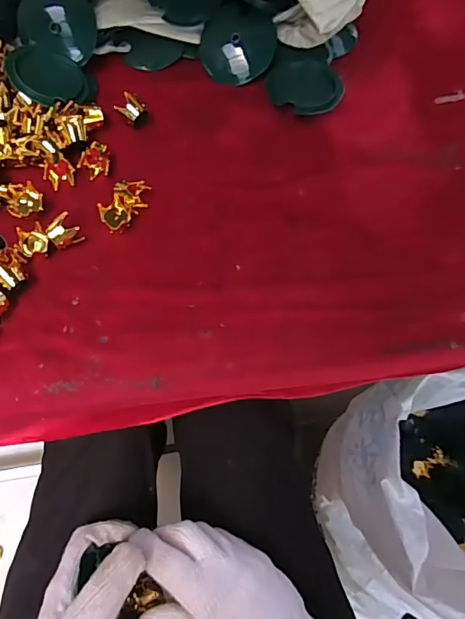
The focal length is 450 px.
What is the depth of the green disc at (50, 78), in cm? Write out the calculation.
Edge pixels: (6, 61), (86, 93)
Actual size ≈ 8.2 cm
Apparent size = sqrt((86 - 6)^2 + (93 - 61)^2) = 86 px
Depth = focal length * actual size / apparent size = 450 * 8.2 / 86 = 42.9 cm
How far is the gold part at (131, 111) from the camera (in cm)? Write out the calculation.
Edge pixels: (123, 93), (148, 116)
Actual size ≈ 3.2 cm
Apparent size = sqrt((148 - 123)^2 + (116 - 93)^2) = 34 px
Depth = focal length * actual size / apparent size = 450 * 3.2 / 34 = 42.4 cm
